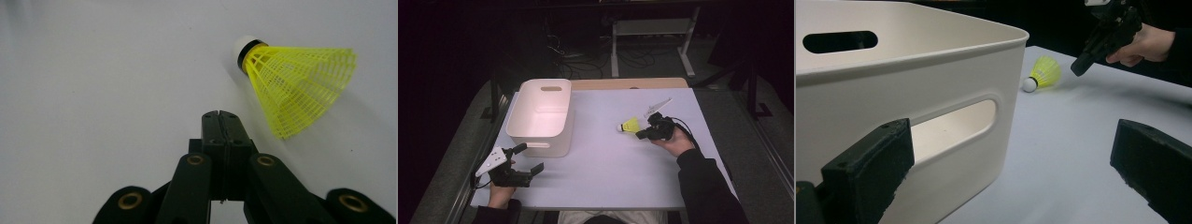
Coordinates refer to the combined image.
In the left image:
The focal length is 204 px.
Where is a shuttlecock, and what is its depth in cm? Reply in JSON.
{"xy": [292, 84], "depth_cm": 10.9}
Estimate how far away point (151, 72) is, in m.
0.186
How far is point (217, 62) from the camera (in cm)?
18.0
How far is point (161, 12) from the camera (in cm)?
21.5
